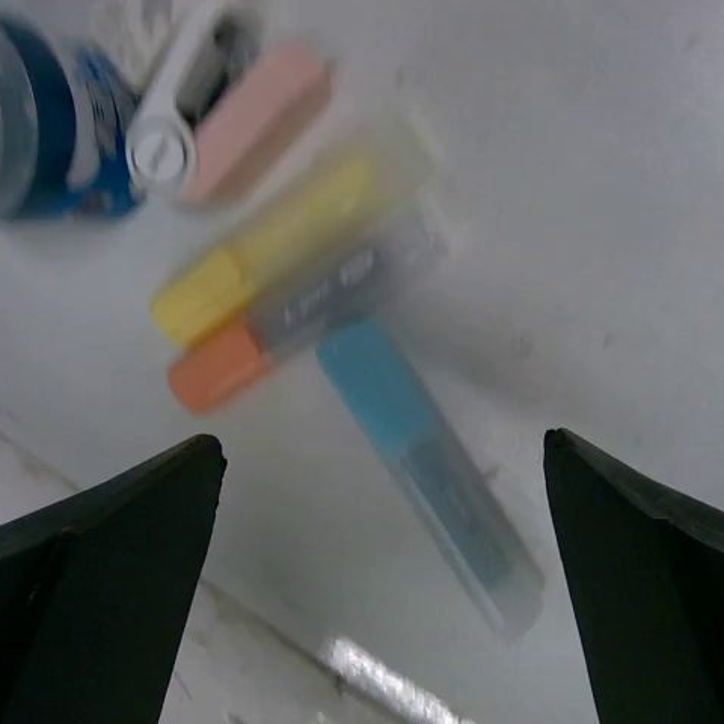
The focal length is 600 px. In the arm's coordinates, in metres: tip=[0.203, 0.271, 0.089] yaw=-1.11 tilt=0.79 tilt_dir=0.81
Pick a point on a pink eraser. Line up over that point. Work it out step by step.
Pink eraser: at (263, 119)
Spot straight below the gripper: (442, 399)
Gap right in the image ≈ -0.047 m
Gap up in the image ≈ 0.088 m
Image right, in the arm's axes = (cos(yaw), sin(yaw)) = (cos(-1.11), sin(-1.11)) = (0.445, -0.896)
Image up, in the arm's axes = (-sin(yaw), cos(yaw)) = (0.896, 0.445)
Move = gap right × image right + gap up × image up = -0.047 × (0.445, -0.896) + 0.088 × (0.896, 0.445) = (0.058, 0.081) m
Target = tip + move = (0.203, 0.271) + (0.058, 0.081) = (0.261, 0.352) m
Length of the move = √(0.058² + 0.081²) = 0.100 m
Already lined up (within 0.02 m)? 0.100 ≥ 0.02, so no
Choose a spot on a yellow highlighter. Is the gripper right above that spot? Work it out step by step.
Yellow highlighter: at (272, 242)
Spot straight below the gripper: (442, 399)
Gap right in the image ≈ -0.053 m
Gap up in the image ≈ 0.053 m
Image right, in the arm's axes = (cos(yaw), sin(yaw)) = (cos(-1.11), sin(-1.11)) = (0.445, -0.896)
Image up, in the arm's axes = (-sin(yaw), cos(yaw)) = (0.896, 0.445)
Move = gap right × image right + gap up × image up = -0.053 × (0.445, -0.896) + 0.053 × (0.896, 0.445) = (0.024, 0.071) m
Target = tip + move = (0.203, 0.271) + (0.024, 0.071) = (0.227, 0.342) m
Length of the move = √(0.024² + 0.071²) = 0.075 m
Lined up (within 0.02 m)? 0.075 ≥ 0.02, so no
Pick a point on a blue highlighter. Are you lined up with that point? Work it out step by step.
Blue highlighter: at (421, 475)
Spot straight below the gripper: (442, 399)
Gap right in the image ≈ -0.004 m
Gap up in the image ≈ -0.023 m
Image right, in the arm's axes = (cos(yaw), sin(yaw)) = (cos(-1.11), sin(-1.11)) = (0.445, -0.896)
Image up, in the arm's axes = (-sin(yaw), cos(yaw)) = (0.896, 0.445)
Move = gap right × image right + gap up × image up = -0.004 × (0.445, -0.896) + (-0.023) × (0.896, 0.445) = (-0.022, -0.007) m
Target = tip + move = (0.203, 0.271) + (-0.022, -0.007) = (0.181, 0.264) m
Length of the move = √((-0.022)² + (-0.007)²) = 0.023 m
Lined up (within 0.02 m)? 0.023 ≥ 0.02, so no
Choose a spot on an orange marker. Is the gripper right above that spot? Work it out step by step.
Orange marker: at (219, 368)
Spot straight below the gripper: (442, 399)
Gap right in the image ≈ -0.077 m
Gap up in the image ≈ 0.010 m
Image right, in the arm's axes = (cos(yaw), sin(yaw)) = (cos(-1.11), sin(-1.11)) = (0.445, -0.896)
Image up, in the arm's axes = (-sin(yaw), cos(yaw)) = (0.896, 0.445)
Move = gap right × image right + gap up × image up = -0.077 × (0.445, -0.896) + 0.010 × (0.896, 0.445) = (-0.025, 0.073) m
Target = tip + move = (0.203, 0.271) + (-0.025, 0.073) = (0.178, 0.344) m
Length of the move = √((-0.025)² + 0.073²) = 0.077 m
Lined up (within 0.02 m)? 0.077 ≥ 0.02, so no
